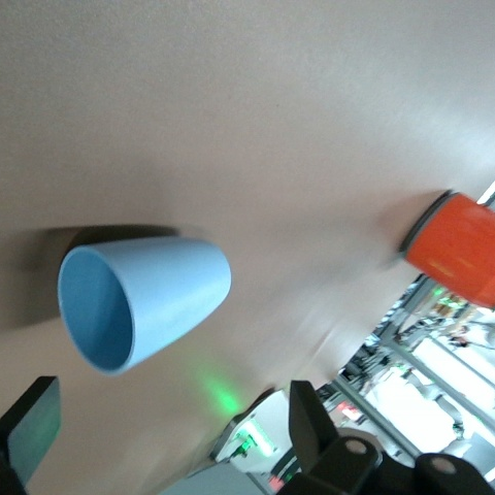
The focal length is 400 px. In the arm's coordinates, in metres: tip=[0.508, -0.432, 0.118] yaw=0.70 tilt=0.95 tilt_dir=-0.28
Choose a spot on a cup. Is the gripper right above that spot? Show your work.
Cup: at (142, 300)
Spot straight below the gripper: (47, 237)
Error right in the image ≈ 0.021 m
Error up in the image ≈ -0.009 m
Image right, in the arm's axes = (cos(yaw), sin(yaw)) = (cos(0.70), sin(0.70)) = (0.765, 0.644)
Image up, in the arm's axes = (-sin(yaw), cos(yaw)) = (-0.644, 0.765)
Move = error right * image right + error up * image up = 0.021 * (0.765, 0.644) + (-0.009) * (-0.644, 0.765) = (0.022, 0.007) m
Target = tip + move = (0.508, -0.432) + (0.022, 0.007) = (0.530, -0.425) m
Length of the move = sqrt(0.022^2 + 0.007^2) = 0.023 m
Lined up (within 0.02 m)? 0.023 >= 0.02, so no
